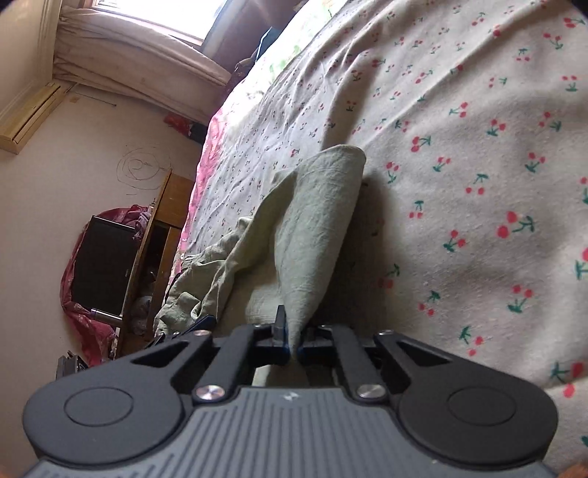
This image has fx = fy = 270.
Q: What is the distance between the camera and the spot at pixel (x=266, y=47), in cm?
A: 141.2 cm
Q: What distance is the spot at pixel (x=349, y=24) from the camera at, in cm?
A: 30.0 cm
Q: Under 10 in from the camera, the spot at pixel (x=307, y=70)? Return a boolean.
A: false
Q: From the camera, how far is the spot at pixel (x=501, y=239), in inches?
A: 3.8 in
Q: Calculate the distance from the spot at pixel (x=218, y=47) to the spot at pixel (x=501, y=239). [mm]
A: 2394 mm
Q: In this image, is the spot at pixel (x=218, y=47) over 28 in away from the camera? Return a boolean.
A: true
